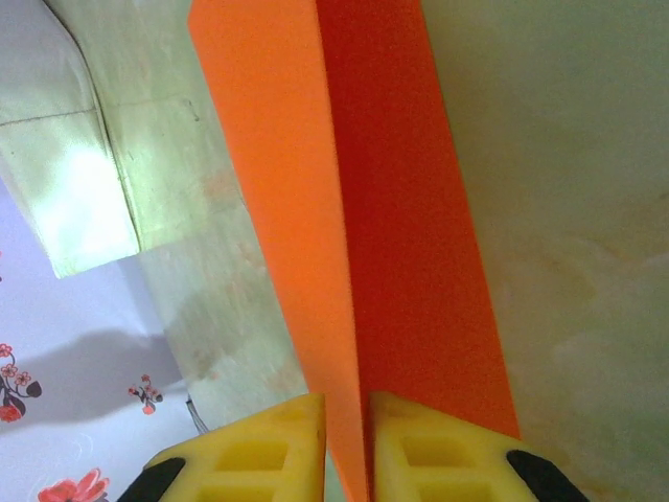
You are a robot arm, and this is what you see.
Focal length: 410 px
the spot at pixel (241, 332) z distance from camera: 23.6 centimetres
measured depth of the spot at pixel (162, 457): 6.5 centimetres
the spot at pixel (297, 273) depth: 13.0 centimetres
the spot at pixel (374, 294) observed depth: 8.7 centimetres
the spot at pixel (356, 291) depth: 8.9 centimetres
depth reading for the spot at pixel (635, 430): 6.3 centimetres
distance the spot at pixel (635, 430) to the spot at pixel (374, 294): 4.9 centimetres
